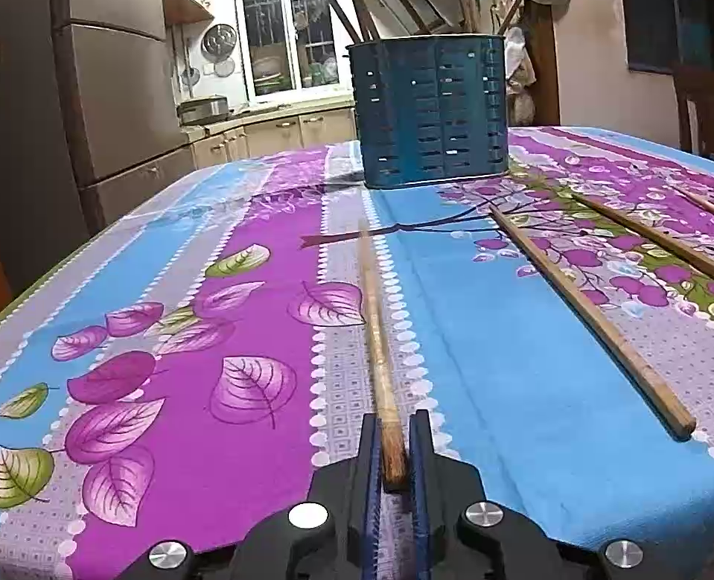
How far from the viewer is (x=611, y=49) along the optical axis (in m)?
1.431

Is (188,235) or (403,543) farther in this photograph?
(188,235)

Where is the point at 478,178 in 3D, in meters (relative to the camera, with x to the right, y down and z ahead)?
(0.116, -0.109, 0.426)

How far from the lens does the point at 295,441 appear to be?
0.141 metres

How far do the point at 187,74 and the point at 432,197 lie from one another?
3.533m

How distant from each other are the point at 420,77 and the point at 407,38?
39 mm

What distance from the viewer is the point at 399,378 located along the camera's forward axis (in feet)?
0.539

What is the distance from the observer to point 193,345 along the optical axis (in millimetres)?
207

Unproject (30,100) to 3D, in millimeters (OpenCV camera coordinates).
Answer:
(-704, -404, 732)

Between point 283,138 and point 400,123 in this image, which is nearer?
point 400,123

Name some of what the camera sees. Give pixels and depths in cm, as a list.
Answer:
- fridge (112,45): 85.5 cm
- flowered tablecloth (186,260): 32.4 cm
- loose chopstick (588,313): 17.5 cm
- blue slotted utensil holder (435,112): 40.1 cm

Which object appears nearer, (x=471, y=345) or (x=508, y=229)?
(x=471, y=345)

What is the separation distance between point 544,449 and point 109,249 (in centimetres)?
41.9

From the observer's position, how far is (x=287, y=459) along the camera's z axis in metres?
0.134

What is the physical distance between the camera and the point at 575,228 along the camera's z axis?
277mm

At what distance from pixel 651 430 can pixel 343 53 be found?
385.7cm

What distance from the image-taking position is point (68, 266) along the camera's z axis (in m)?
0.377

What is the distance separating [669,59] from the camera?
1.532 meters
